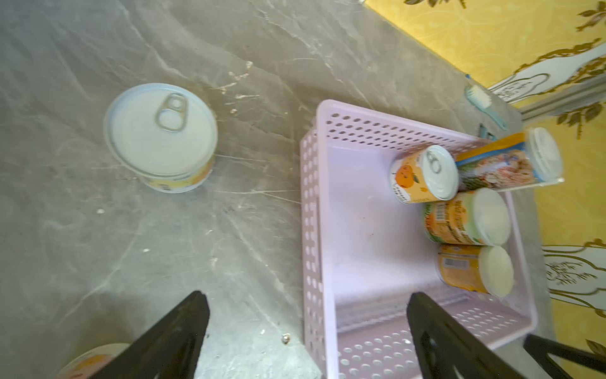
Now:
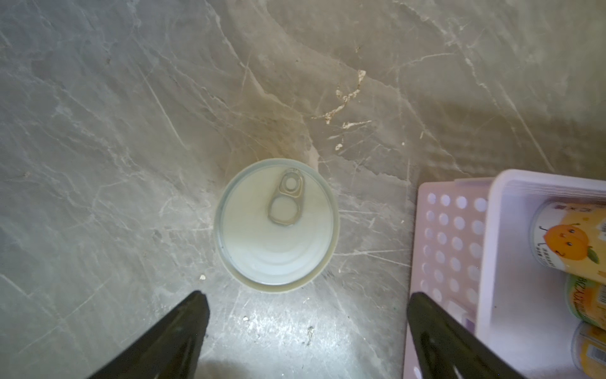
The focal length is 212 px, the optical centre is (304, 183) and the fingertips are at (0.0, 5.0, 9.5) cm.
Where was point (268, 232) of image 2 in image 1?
[157, 134]
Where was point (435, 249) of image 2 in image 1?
[307, 175]
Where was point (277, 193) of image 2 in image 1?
[164, 108]
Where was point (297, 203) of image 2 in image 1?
[182, 118]
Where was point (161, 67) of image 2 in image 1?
[69, 37]
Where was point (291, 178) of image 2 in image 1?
[176, 100]
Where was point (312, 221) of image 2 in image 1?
[195, 132]
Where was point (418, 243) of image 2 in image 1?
[301, 180]
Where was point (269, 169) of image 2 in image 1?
[156, 91]
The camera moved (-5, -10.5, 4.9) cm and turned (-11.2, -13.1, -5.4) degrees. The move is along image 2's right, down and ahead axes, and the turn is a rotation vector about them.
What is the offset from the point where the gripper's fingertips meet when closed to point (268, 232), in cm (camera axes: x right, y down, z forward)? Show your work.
Match in image 1: (157, 134)
Lens distortion: small
Without the rotation = (157, 134) rotated by (11.2, 13.1, 5.4) degrees = (219, 85)
Parallax in y = 85 − 232 = -147 px
Pixels from centre = 85 − 183 = -98 px
Depth = (focal length × move down − pixels from centre × move ahead) ÷ parallax = (212 × (-10.5) − (-98) × 4.9) ÷ (-147) = (-2226 − (-480.2)) ÷ (-147) = -1745.8 ÷ (-147) = 11.9 cm
Right of the camera ≈ -2.0 cm
Down from the camera ≈ 2.6 cm
Offset = (right, down, depth) − fingertips = (-2.0, 2.6, 11.9) − (0.0, 5.0, 9.5) = (-2.0, -2.4, 2.4) cm
Between the fingers? no
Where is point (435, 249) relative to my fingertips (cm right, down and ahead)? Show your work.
Match in image 1: (307, 175)
Lens distortion: small
Without the rotation = (307, 175) rotated by (11.2, 13.1, 5.4) degrees = (360, 134)
Parallax in y = 134 − 249 = -115 px
Pixels from centre = 134 − 183 = -49 px
Depth = (focal length × move down − pixels from centre × move ahead) ÷ parallax = (212 × (-10.5) − (-49) × 4.9) ÷ (-115) = (-2226 − (-240.1)) ÷ (-115) = -1985.9 ÷ (-115) = 17.3 cm
Right of the camera ≈ 10.7 cm
Down from the camera ≈ 5.0 cm
Offset = (right, down, depth) − fingertips = (10.7, 5.0, 17.3) − (0.0, 5.0, 9.5) = (10.7, 0.0, 7.8) cm
Between the fingers? no
